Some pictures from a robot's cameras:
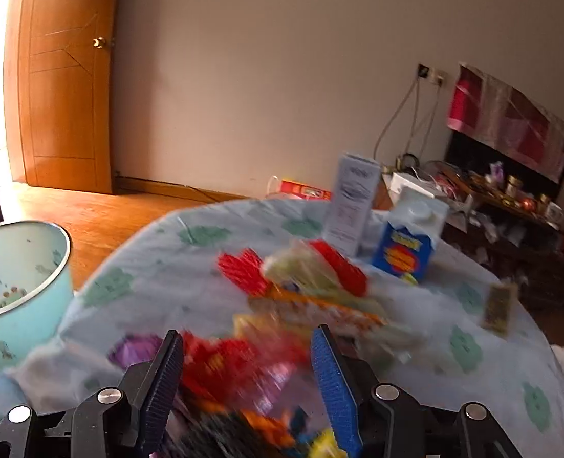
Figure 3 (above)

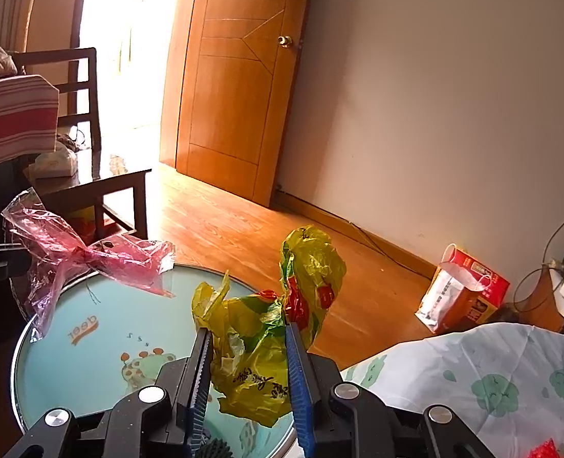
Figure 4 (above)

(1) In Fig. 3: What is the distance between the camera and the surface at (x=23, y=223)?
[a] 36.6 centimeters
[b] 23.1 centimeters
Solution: [a]
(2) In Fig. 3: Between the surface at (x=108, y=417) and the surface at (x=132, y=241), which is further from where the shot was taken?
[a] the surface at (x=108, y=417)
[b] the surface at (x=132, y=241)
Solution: [b]
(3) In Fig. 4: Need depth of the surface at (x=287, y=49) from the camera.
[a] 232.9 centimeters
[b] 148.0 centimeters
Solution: [b]
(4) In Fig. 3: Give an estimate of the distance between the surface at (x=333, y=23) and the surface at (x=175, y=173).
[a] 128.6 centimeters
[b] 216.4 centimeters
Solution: [a]
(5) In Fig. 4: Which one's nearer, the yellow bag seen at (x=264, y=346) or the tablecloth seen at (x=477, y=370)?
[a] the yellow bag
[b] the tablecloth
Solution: [a]
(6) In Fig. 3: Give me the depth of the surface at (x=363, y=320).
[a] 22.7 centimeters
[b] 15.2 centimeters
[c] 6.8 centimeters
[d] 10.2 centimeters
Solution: [a]
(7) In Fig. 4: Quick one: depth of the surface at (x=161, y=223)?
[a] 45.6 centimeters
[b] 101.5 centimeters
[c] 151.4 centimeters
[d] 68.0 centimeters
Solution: [c]
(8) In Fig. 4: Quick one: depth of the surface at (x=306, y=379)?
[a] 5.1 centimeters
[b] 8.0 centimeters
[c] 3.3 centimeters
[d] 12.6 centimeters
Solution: [b]
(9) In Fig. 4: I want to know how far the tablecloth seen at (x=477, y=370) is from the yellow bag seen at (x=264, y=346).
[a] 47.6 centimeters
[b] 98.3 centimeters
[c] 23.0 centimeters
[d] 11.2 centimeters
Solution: [c]
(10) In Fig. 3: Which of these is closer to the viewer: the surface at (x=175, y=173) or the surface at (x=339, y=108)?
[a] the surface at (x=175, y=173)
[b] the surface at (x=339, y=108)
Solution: [b]
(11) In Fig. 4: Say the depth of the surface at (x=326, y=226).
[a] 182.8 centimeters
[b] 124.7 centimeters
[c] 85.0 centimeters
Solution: [a]
